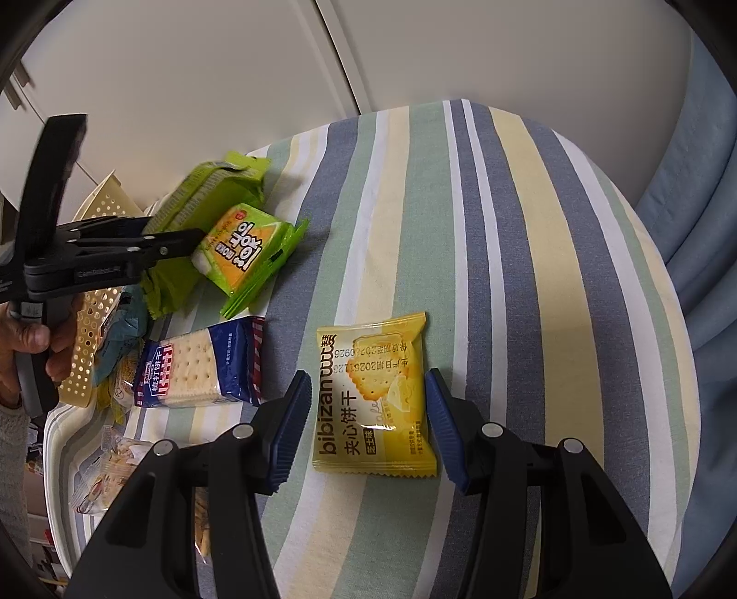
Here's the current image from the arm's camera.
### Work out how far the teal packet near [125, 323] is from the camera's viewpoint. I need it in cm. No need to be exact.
17cm

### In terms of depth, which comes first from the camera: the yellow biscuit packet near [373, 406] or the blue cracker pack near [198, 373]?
the yellow biscuit packet

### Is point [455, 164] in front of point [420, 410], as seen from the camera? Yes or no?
no

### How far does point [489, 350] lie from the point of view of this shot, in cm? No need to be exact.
12cm

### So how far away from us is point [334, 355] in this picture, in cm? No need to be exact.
13cm

